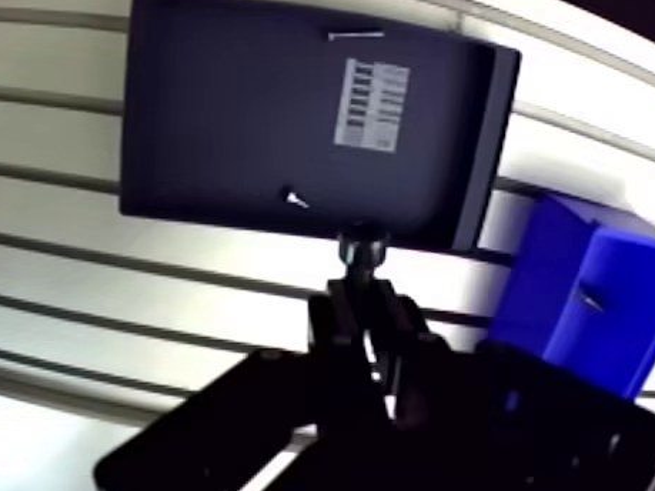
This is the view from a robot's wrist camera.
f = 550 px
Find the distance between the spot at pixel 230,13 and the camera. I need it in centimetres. Around 27.5 centimetres.
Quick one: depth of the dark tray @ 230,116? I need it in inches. 11.8 inches from the camera.
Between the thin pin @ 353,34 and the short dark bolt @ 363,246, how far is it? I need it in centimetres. Looks like 16.2 centimetres.
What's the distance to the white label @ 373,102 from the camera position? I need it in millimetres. It's 303 millimetres away.
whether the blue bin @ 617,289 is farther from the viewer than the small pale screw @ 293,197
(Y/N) Y
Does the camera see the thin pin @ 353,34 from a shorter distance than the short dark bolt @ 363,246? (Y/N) N
